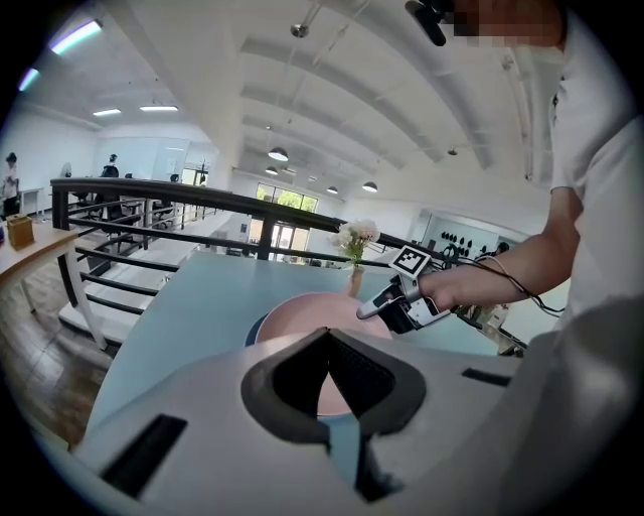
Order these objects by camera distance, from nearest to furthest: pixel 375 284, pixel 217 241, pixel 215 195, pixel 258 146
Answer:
pixel 215 195 < pixel 217 241 < pixel 375 284 < pixel 258 146

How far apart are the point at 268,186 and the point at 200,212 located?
3249 millimetres

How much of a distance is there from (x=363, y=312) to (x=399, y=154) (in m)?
5.477

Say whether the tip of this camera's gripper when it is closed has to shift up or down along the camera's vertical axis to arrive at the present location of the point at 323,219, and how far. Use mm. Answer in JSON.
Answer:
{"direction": "up", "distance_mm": 247}

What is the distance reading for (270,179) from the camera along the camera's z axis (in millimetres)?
5995

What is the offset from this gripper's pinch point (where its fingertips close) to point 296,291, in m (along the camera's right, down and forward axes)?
(-0.105, 0.078, 0.409)

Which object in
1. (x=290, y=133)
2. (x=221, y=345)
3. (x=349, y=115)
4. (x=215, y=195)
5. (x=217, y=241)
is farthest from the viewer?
(x=290, y=133)

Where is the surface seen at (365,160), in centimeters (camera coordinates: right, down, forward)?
(150.1, -337.7, 489.7)

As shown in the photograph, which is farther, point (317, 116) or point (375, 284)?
point (317, 116)

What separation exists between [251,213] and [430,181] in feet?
17.545

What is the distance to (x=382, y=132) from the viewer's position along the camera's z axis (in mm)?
3306

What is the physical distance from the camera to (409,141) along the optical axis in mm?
3275

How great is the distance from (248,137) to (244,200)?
19.542 feet

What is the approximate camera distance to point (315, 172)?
6172mm

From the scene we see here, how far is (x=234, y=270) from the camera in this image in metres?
0.522

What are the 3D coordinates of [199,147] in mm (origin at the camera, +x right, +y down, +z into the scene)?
(-3585, -3076, 3106)

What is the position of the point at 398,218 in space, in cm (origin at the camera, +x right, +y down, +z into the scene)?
(265.0, -127.8, 500.8)

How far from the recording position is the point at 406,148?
11.881 ft

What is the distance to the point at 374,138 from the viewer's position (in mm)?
3681

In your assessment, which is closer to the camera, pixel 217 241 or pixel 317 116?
pixel 217 241

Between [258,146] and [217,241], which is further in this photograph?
[258,146]

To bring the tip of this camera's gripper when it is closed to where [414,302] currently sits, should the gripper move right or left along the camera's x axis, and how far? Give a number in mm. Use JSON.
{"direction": "right", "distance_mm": 162}

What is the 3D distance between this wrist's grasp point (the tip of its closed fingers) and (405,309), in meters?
0.231

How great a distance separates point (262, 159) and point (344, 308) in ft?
23.131

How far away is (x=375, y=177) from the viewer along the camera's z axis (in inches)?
224.92

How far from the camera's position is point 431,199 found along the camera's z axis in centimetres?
398.4

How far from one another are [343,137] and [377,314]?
5.132 m
